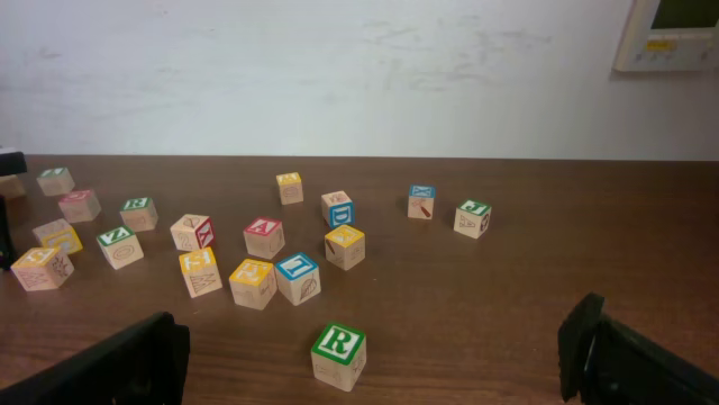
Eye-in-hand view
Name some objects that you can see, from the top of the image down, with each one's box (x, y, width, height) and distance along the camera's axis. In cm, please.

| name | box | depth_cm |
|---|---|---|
| white wall-mounted device | [613, 0, 106, 72] | 48.2 |
| wooden letter block | [37, 168, 37, 28] | 53.3 |
| wooden letter block | [276, 172, 27, 33] | 49.1 |
| wooden letter block | [408, 186, 28, 33] | 44.8 |
| wooden letter block | [58, 190, 43, 33] | 46.2 |
| wooden letter block | [321, 191, 34, 37] | 43.6 |
| wooden letter block | [120, 197, 38, 35] | 44.0 |
| wooden letter block | [454, 199, 37, 39] | 41.3 |
| wooden letter block | [171, 215, 44, 36] | 39.5 |
| wooden letter block | [244, 217, 41, 42] | 38.5 |
| wooden letter block | [33, 219, 50, 35] | 39.9 |
| wooden letter block | [325, 225, 40, 45] | 36.0 |
| wooden letter block | [98, 226, 46, 44] | 38.3 |
| wooden letter block | [11, 248, 63, 43] | 34.7 |
| wooden letter block | [180, 248, 42, 50] | 33.7 |
| wooden letter block | [275, 253, 46, 53] | 32.1 |
| wooden letter block | [229, 259, 48, 51] | 31.6 |
| wooden letter block | [311, 323, 56, 69] | 25.1 |

